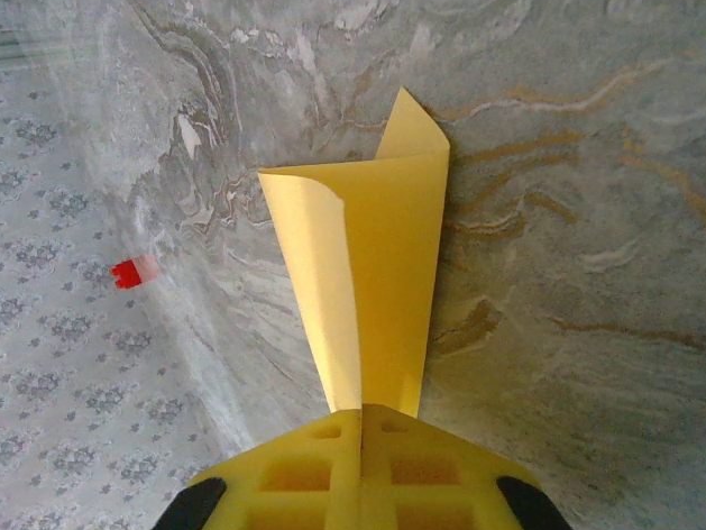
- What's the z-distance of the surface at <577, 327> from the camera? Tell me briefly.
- 7.0cm from the camera.
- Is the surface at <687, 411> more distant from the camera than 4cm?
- Yes
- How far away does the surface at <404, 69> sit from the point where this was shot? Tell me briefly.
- Roughly 7.8cm from the viewpoint.
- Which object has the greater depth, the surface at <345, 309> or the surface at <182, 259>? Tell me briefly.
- The surface at <182, 259> is more distant.
